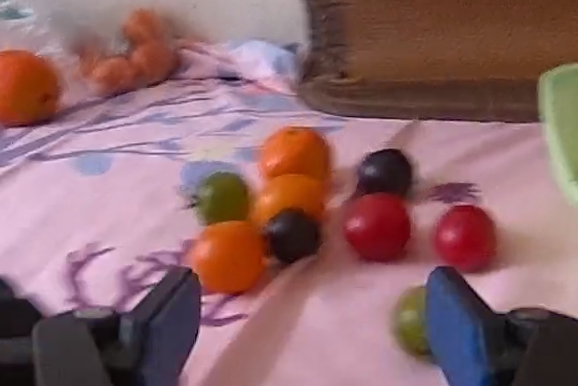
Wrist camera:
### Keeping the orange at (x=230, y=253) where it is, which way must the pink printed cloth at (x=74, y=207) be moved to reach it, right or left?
Right

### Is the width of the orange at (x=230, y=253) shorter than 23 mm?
No

